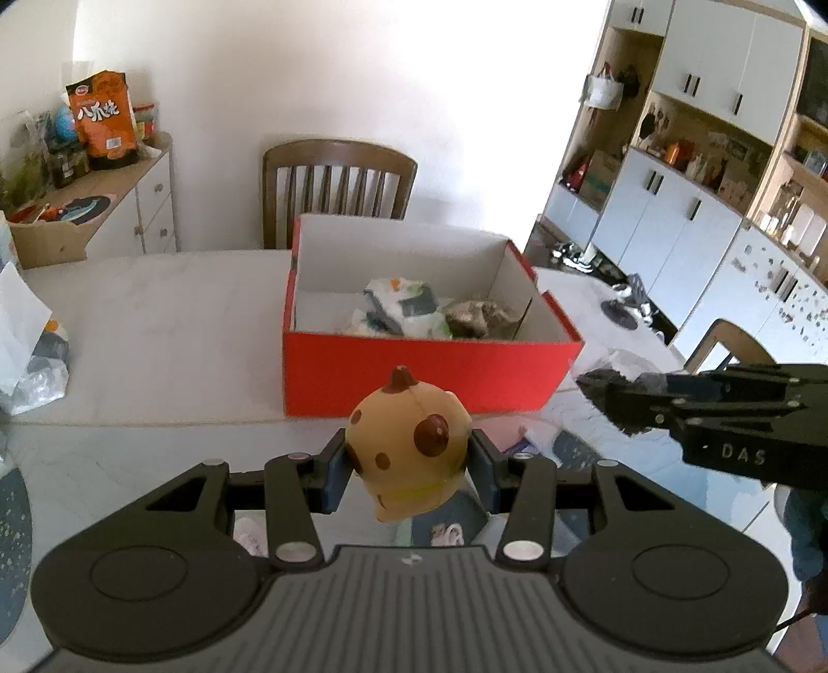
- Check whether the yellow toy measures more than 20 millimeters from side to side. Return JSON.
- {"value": true}
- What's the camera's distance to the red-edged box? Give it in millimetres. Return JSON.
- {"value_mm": 310}
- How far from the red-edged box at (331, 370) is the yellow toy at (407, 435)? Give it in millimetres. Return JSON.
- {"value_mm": 205}
